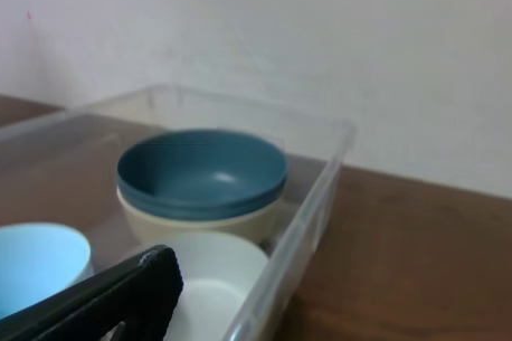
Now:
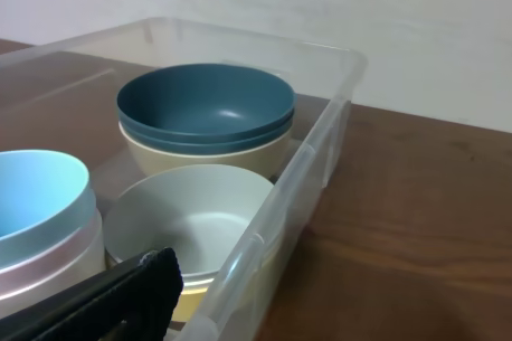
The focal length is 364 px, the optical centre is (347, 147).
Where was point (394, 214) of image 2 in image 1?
[382, 280]
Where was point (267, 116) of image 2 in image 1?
[261, 182]
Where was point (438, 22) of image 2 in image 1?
[424, 92]
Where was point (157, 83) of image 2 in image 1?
[156, 149]
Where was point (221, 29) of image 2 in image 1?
[220, 98]
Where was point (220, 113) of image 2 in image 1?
[216, 179]
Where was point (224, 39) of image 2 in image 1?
[222, 107]
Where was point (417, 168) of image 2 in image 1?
[405, 231]
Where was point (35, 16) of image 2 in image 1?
[40, 75]
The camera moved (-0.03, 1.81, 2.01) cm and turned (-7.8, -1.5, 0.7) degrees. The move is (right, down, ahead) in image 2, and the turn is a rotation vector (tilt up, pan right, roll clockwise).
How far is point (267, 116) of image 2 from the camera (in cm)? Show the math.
In image 1: (261, 182)
Lens distortion: small
Without the rotation = (261, 182) rotated by (7.8, 1.5, -0.7) degrees = (271, 133)
Parallax in y = 133 - 116 = 17 px
Pixels from centre = 133 - 147 = -14 px
Depth = (focal length * move down - pixels from centre * move ahead) / parallax = (364 * 1.81 - (-14) * 2.01) / 17 = (658.84 - (-28.14)) / 17 = 686.98 / 17 = 40.4 cm
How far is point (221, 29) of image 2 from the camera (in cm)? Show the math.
In image 1: (220, 98)
Lens distortion: small
Without the rotation = (220, 98) rotated by (7.8, 1.5, -0.7) degrees = (226, 49)
Parallax in y = 49 - 29 = 20 px
Pixels from centre = 49 - 147 = -98 px
Depth = (focal length * move down - pixels from centre * move ahead) / parallax = (364 * 1.81 - (-98) * 2.01) / 20 = (658.84 - (-196.98)) / 20 = 855.82 / 20 = 42.8 cm
